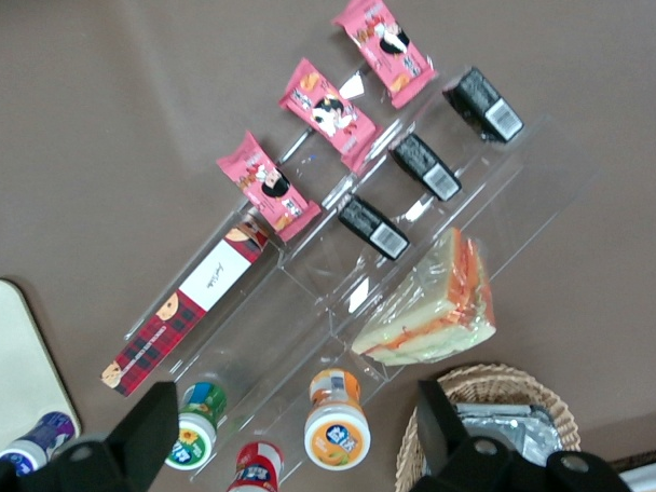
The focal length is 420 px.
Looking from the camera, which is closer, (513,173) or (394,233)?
(394,233)

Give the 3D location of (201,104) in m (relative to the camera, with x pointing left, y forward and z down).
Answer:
(0.157, 0.511, -0.176)

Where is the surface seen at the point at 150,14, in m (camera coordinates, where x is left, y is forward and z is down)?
(0.212, 0.489, -0.277)

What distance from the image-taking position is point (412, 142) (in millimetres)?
382

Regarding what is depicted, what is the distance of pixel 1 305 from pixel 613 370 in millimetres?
852

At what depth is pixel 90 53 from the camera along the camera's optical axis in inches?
19.60

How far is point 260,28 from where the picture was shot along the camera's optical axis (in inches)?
19.43

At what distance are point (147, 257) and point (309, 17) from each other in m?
0.365

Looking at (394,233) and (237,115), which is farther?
(237,115)

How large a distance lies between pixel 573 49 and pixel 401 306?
0.402 m

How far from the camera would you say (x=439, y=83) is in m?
0.506

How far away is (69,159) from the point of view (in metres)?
0.524

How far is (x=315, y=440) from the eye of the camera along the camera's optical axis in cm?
34.3

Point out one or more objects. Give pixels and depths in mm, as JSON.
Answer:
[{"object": "sandwich", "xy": [437, 305], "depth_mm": 303}, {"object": "stand", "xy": [495, 200], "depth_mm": 537}]

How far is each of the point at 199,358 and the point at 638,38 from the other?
0.690 meters

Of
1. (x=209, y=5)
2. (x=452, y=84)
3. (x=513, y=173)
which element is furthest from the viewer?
(x=513, y=173)

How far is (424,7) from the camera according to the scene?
488 millimetres

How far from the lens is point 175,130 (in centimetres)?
51.7
